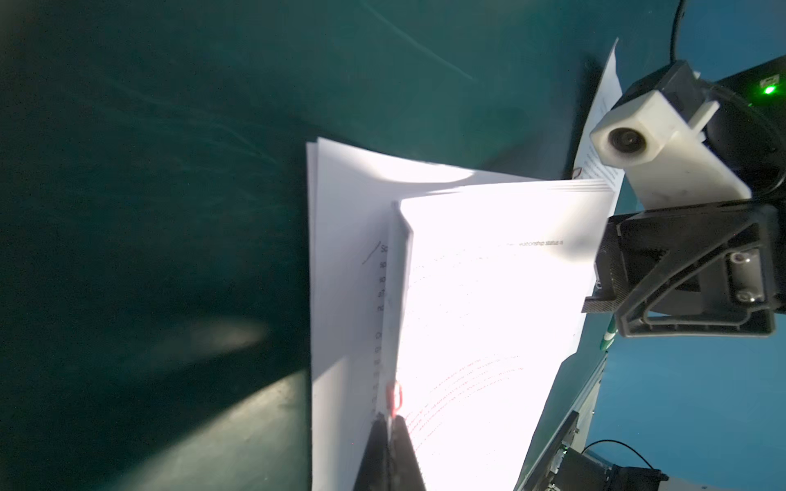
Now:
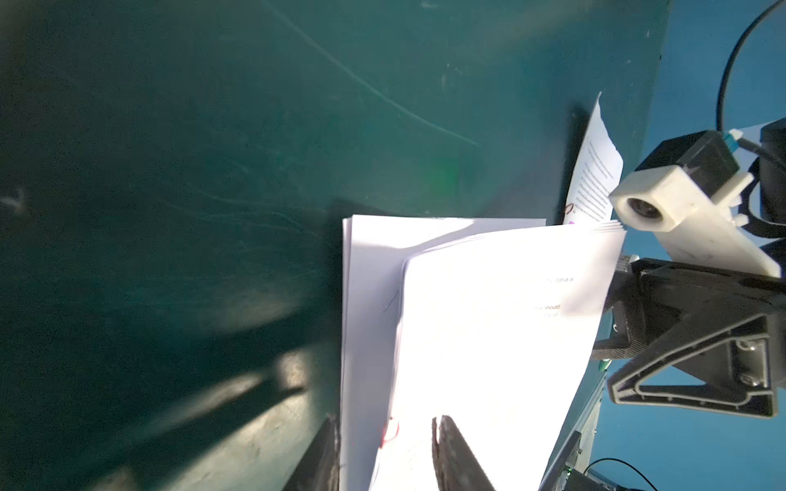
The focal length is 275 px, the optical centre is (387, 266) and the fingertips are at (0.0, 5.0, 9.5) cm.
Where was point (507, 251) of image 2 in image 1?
[507, 203]
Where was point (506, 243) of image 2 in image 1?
[506, 194]
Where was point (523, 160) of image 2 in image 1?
[528, 110]
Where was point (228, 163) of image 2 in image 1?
[151, 52]
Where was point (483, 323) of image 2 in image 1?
[477, 284]
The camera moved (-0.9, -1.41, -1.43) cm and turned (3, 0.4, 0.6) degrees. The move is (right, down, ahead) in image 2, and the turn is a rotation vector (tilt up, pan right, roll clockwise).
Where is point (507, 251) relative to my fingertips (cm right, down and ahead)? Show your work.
Match in image 1: (507, 203)
Lens distortion: small
Corrected for the turn = (507, 203) rotated by (-3, -0.4, -0.6) degrees = (503, 217)
Shift in y = 217 - 251 = -34 px
Pixels from centre = 217 - 266 = -49 px
Depth = (focal length * move down - pixels from centre * move ahead) / shift = (275 * (-1.41) - (-49) * (-1.43)) / (-34) = (-387.75 - 70.07) / (-34) = -457.82 / (-34) = 13.5 cm
Right of the camera = (x - centre x) * depth / focal length = (507 - 387) * 13.5 / 275 = 5.9 cm
Down from the camera = (y - centre y) * depth / focal length = (251 - 266) * 13.5 / 275 = -0.7 cm
From the fingertips = (right, down, depth) - fingertips = (5.9, -0.7, 13.5) - (0.0, 5.0, 9.5) = (5.9, -5.7, 4.0) cm
Between the fingers? no
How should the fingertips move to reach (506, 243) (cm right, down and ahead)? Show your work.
Match in image 1: (506, 194)
Lens distortion: small
Corrected for the turn = (506, 194) rotated by (-3, -0.4, -0.6) degrees = (502, 208)
Shift in y = 208 - 243 = -35 px
Pixels from centre = 208 - 266 = -58 px
Depth = (focal length * move down - pixels from centre * move ahead) / shift = (275 * (-1.41) - (-58) * (-1.43)) / (-35) = (-387.75 - 82.94) / (-35) = -470.69 / (-35) = 13.4 cm
Right of the camera = (x - centre x) * depth / focal length = (506 - 387) * 13.4 / 275 = 5.8 cm
Down from the camera = (y - centre y) * depth / focal length = (243 - 266) * 13.4 / 275 = -1.1 cm
From the fingertips = (right, down, depth) - fingertips = (5.8, -1.1, 13.4) - (0.0, 5.0, 9.5) = (5.8, -6.1, 3.9) cm
Between the fingers? no
